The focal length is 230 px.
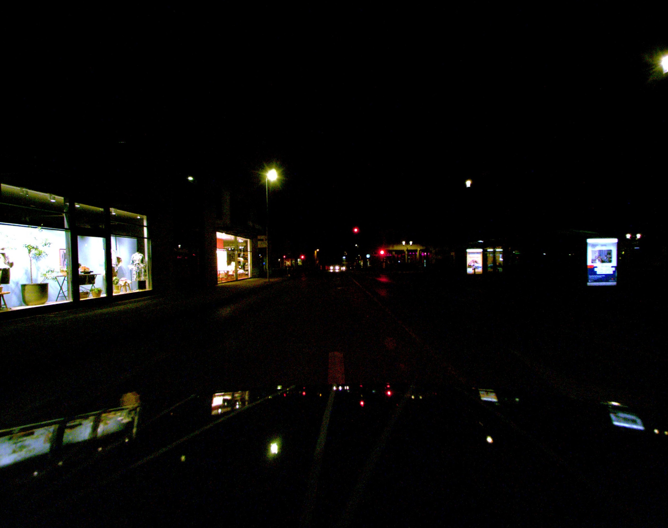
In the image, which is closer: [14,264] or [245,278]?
[14,264]

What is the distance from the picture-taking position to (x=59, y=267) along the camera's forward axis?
767cm

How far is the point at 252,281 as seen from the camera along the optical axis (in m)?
18.6

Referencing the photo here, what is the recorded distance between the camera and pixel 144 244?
11.2 metres

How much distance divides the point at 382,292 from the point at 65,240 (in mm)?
12070

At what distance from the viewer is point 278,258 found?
53.3 meters

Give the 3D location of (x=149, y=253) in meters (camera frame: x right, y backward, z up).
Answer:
(-8.06, -10.16, 0.56)

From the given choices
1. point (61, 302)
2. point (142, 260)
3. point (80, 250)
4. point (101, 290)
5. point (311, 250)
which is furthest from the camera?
point (311, 250)

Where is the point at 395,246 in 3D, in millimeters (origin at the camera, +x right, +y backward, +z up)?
(9840, -38467, 3219)

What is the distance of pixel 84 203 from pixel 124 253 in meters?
2.80

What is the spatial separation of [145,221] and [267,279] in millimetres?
11453

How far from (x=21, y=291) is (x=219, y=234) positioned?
11.0 metres

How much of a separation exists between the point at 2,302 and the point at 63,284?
1419mm

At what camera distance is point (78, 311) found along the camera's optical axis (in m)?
7.45

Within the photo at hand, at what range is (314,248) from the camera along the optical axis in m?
64.2

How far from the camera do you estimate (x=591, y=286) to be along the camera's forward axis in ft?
30.6

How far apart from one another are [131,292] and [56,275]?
2756mm

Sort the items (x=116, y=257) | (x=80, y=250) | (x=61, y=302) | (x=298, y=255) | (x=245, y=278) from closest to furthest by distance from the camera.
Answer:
(x=61, y=302)
(x=80, y=250)
(x=116, y=257)
(x=245, y=278)
(x=298, y=255)

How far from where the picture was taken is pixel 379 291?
12717 mm

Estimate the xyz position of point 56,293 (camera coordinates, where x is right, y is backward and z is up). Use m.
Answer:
(-9.01, -7.59, -0.88)

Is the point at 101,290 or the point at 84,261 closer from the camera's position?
the point at 84,261

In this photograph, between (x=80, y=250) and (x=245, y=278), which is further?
(x=245, y=278)

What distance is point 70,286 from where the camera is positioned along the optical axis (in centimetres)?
723
